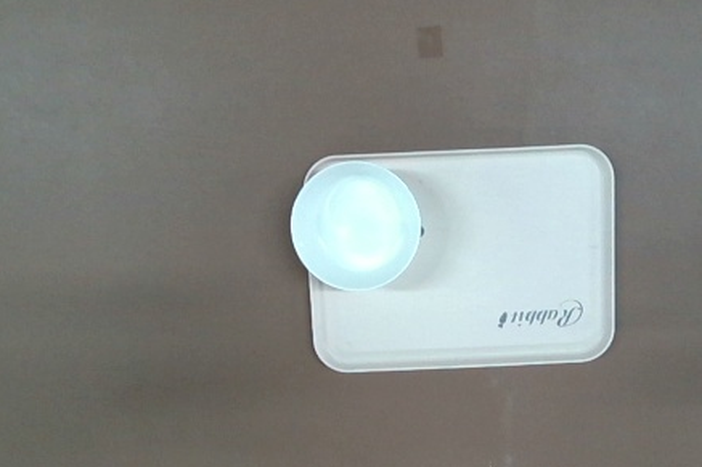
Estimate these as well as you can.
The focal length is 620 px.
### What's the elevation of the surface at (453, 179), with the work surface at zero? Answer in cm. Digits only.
0.0

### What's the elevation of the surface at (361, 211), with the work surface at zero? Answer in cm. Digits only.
2.0

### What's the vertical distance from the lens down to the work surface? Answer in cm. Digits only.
62.2

